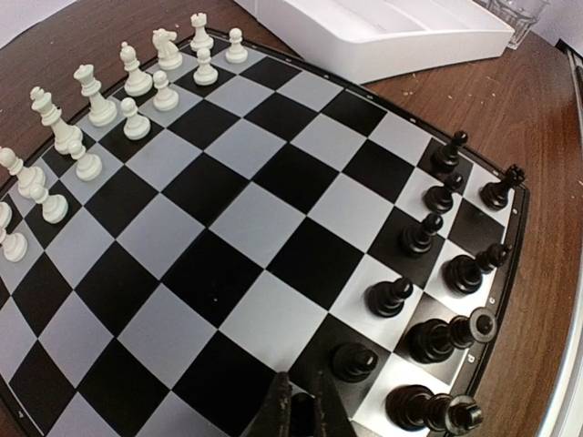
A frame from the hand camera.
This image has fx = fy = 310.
* **camera range to the board at (x=237, y=209):** 0.137 m
* **viewer distance to pixel (x=473, y=22):** 0.288 m
* **depth at pixel (x=513, y=273):** 0.135 m
* **pixel (x=194, y=235) depth from viewpoint:** 0.129 m
* **distance camera to pixel (x=273, y=248):** 0.130 m
* **pixel (x=357, y=236) distance from viewpoint:** 0.136 m
* **Euclidean pixel (x=428, y=416)–the board at (x=237, y=209):** 0.114 m
